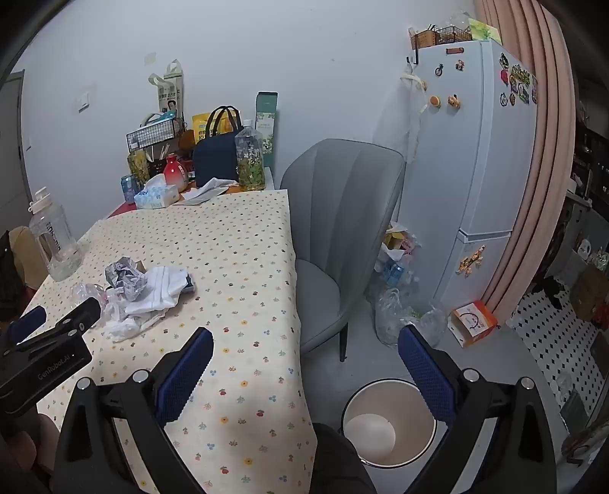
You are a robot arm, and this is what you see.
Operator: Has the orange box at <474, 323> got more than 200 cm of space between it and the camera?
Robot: No.
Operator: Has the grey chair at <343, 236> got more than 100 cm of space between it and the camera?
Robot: No.
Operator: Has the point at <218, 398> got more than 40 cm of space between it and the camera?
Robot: No.
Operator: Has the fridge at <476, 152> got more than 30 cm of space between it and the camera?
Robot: Yes.
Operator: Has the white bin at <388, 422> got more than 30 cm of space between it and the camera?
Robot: Yes.
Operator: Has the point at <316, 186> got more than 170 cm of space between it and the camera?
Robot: No.
